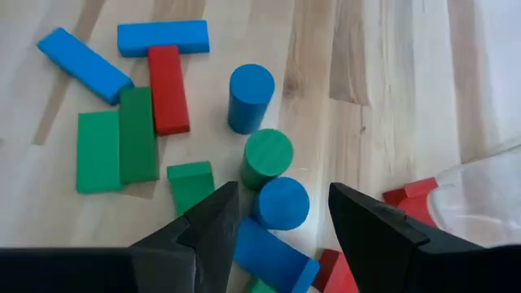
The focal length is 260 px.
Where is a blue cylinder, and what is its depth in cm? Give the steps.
Pixel: (252, 81)
Endpoints: (229, 98), (269, 100)
Span in the image = sqrt((269 - 229)^2 + (100 - 98)^2) = 40 px
Real span ≈ 2.7 cm
Depth = focal length * real span / span in the image = 260 * 2.7 / 40 = 17.6 cm
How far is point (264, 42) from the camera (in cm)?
25.3
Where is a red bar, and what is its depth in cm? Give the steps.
Pixel: (168, 98)
Endpoints: (152, 92), (183, 87)
Span in the image = sqrt((183 - 152)^2 + (92 - 87)^2) = 31 px
Real span ≈ 2.4 cm
Depth = focal length * real span / span in the image = 260 * 2.4 / 31 = 20.1 cm
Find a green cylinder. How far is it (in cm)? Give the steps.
Pixel: (269, 150)
Endpoints: (243, 155), (289, 165)
Span in the image = sqrt((289 - 243)^2 + (165 - 155)^2) = 47 px
Real span ≈ 2.8 cm
Depth = focal length * real span / span in the image = 260 * 2.8 / 47 = 15.5 cm
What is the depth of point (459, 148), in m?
0.247
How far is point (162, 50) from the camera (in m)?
0.220
